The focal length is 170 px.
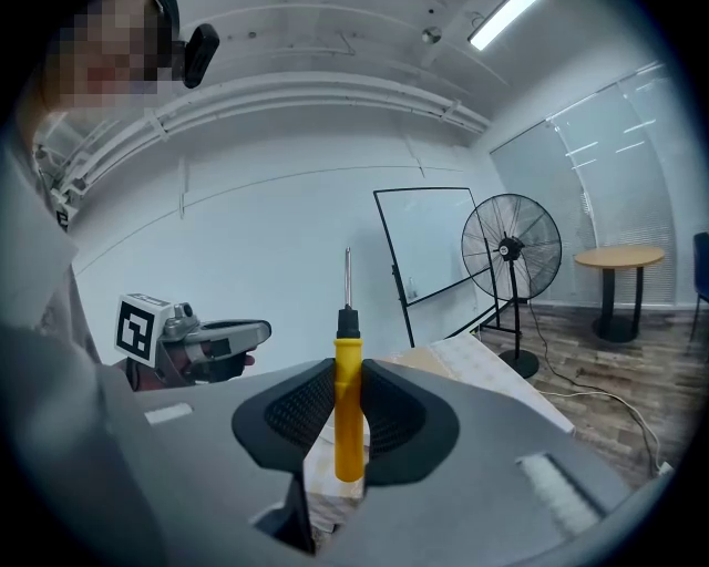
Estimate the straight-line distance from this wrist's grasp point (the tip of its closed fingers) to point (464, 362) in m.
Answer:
0.608

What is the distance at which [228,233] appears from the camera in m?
1.129

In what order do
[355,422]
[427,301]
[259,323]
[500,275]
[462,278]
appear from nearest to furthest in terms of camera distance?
[355,422] → [259,323] → [500,275] → [462,278] → [427,301]

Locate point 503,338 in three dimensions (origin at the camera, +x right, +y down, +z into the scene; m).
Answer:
(1.648, 0.636, 1.422)

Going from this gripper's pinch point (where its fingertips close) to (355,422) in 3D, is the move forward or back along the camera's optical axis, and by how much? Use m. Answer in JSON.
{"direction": "back", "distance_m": 0.021}

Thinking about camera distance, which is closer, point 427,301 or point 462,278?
point 462,278

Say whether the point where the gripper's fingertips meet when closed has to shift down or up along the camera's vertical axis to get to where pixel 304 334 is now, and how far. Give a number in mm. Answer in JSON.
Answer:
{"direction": "down", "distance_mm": 377}

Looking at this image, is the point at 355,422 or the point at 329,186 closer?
the point at 355,422

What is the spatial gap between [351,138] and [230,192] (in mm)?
1288

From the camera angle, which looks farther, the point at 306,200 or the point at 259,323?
the point at 306,200

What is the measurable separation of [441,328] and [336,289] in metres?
1.157

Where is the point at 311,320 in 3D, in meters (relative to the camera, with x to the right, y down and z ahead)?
(-0.331, 0.316, 1.279)

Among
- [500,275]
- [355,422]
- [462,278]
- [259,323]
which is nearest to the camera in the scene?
[355,422]

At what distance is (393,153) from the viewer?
1548 millimetres

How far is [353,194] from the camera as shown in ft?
4.618

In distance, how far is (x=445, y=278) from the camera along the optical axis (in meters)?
1.270

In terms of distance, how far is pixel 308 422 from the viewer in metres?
0.070

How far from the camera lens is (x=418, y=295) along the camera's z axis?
1139 millimetres

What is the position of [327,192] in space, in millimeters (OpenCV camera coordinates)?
(-230, -772, 1347)

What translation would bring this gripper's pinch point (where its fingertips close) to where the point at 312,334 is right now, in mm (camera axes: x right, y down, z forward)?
(-318, 380, 1169)

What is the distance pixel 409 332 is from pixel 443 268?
0.592 meters

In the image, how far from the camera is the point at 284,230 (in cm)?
124.8

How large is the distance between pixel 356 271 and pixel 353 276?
0.042 m

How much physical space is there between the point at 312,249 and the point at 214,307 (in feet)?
3.021

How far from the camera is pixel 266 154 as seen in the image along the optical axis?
3.994 ft

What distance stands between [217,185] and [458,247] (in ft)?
7.178

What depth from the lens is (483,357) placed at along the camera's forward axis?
0.475m
